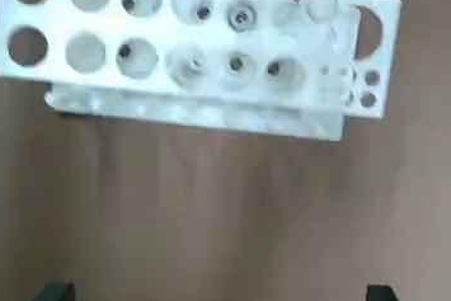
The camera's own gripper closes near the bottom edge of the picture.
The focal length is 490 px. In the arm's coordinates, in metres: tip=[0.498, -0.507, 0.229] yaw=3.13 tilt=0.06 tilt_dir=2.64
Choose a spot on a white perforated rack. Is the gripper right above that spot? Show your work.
White perforated rack: pixel (130, 40)
Spot straight below the gripper: (228, 152)
Gap right in the picture ≈ -0.053 m
Gap up in the picture ≈ 0.083 m
Picture right, in the arm's axes = (cos(yaw), sin(yaw)) = (cos(3.13), sin(3.13)) = (-1.000, 0.012)
Picture up, in the arm's axes = (-sin(yaw), cos(yaw)) = (-0.012, -1.000)
Move = gap right · picture right + gap up · picture up = -0.053 · (-1.000, 0.012) + 0.083 · (-0.012, -1.000) = (0.052, -0.084) m
New position = tip + move = (0.498, -0.507) + (0.052, -0.084) = (0.550, -0.591) m
Distance to move = √(0.052² + (-0.084)²) = 0.099 m
Lined up (within 0.02 m)? 0.099 ≥ 0.02, so no
